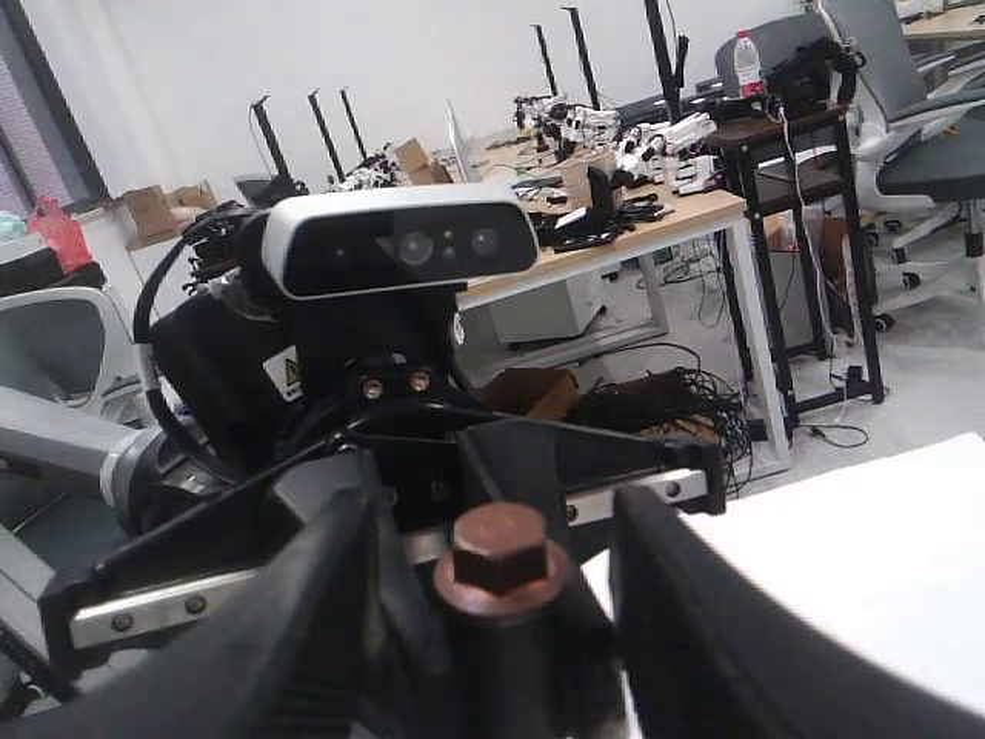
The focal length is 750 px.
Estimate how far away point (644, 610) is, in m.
0.100
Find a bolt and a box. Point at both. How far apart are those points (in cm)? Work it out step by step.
Bolt: pixel (500, 538), depth ≈ 11.3 cm
Box: pixel (534, 393), depth ≈ 233.2 cm
Gap across the image ≈ 19.6 cm
Depth gap = 233.2 − 11.3 = 221.9 cm
Straight-line distance = √(gap across the image² + depth gap²) = √(19.6² + 221.9²) = 222.8 cm
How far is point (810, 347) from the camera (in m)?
2.451
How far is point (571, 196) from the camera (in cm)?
204.9
